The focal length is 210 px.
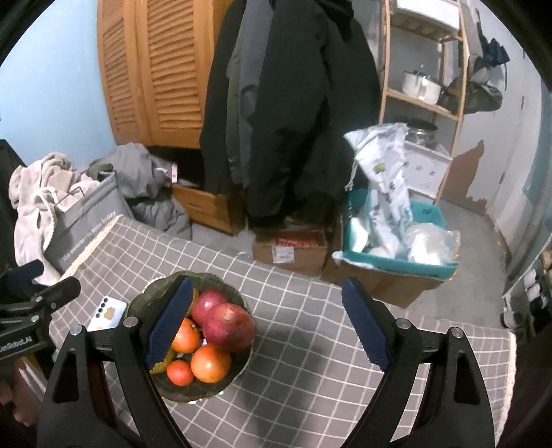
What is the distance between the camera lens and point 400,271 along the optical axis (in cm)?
45.8

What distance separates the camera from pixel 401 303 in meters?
0.56

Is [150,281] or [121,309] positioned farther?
[150,281]

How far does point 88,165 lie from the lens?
1.960 ft

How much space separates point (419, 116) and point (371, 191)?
606 mm

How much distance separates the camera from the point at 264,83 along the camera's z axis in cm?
42.1

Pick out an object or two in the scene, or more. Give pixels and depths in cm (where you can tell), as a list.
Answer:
- teal crate (397, 262): 44.3 cm
- apple (228, 327): 24.7 cm
- phone (107, 314): 32.4 cm
- bowl (193, 396)

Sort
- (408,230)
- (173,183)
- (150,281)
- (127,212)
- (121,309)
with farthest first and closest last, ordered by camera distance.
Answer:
(173,183) → (127,212) → (408,230) → (150,281) → (121,309)

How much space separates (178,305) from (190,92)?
2.372ft

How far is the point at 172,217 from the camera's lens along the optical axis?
3.005ft

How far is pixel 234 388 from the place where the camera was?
248 mm

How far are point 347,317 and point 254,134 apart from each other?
1.471 ft

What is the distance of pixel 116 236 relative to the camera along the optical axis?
1.569 ft

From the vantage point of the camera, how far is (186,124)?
0.68m

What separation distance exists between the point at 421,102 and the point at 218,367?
0.83 metres

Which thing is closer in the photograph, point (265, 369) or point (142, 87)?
point (265, 369)

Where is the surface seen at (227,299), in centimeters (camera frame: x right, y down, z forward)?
(-6.3, 12.3, 32.3)

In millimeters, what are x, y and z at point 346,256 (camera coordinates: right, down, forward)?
(196, 82, 497)
